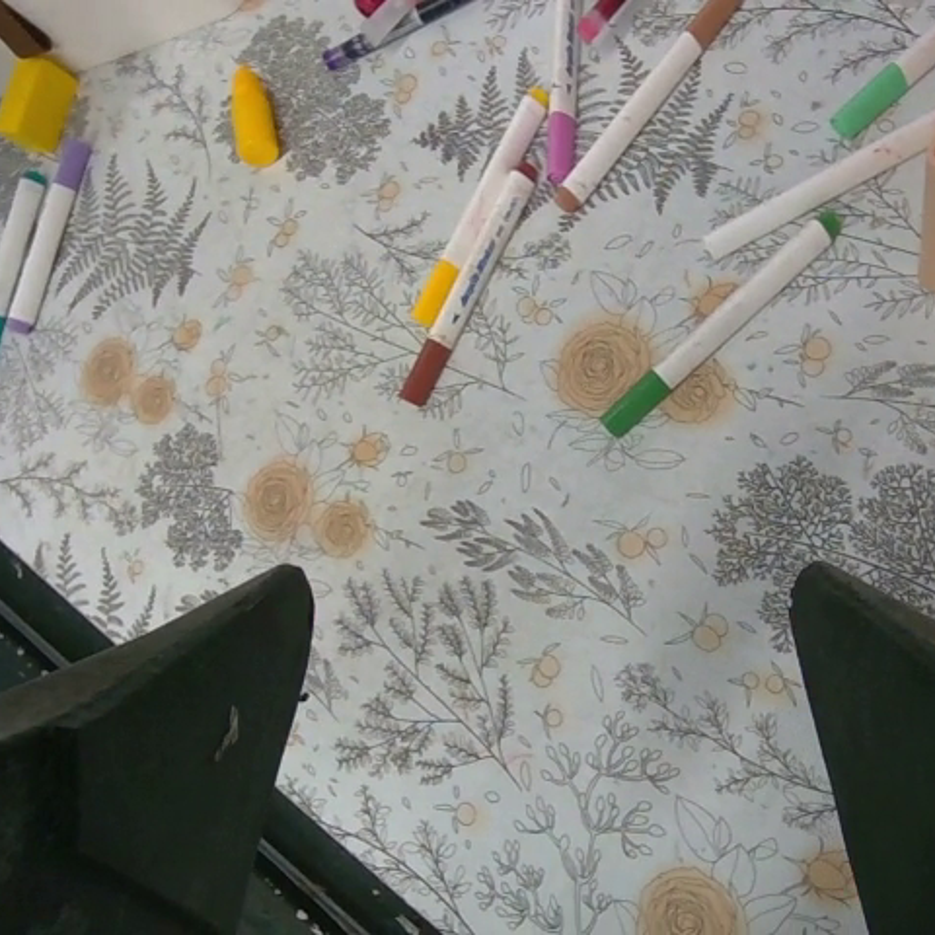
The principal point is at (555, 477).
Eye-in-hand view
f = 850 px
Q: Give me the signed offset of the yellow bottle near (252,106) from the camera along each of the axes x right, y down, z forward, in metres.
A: -0.162, -0.198, 0.447
